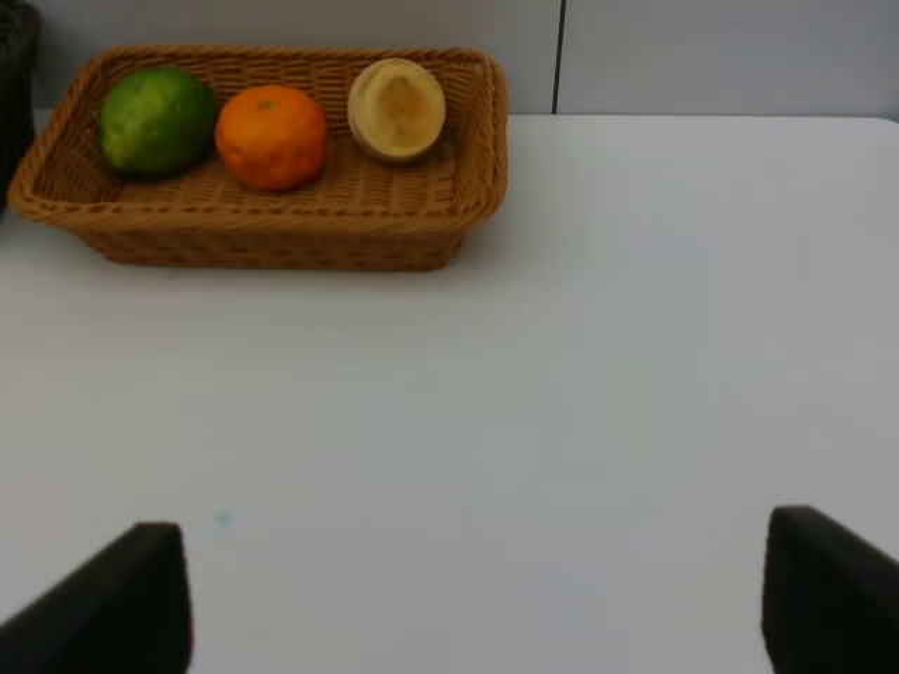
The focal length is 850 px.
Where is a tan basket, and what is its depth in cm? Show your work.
Position in the image: (283, 232)
Edge pixels: (26, 155), (506, 160)
Size in the image = sqrt((506 - 26)^2 + (160 - 155)^2) = 480 px
True size: about 31.6 cm
Depth = focal length * true size / size in the image = 850 * 31.6 / 480 = 56.0 cm
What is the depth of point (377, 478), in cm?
47.2
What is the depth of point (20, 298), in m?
0.569
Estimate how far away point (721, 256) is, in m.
0.612
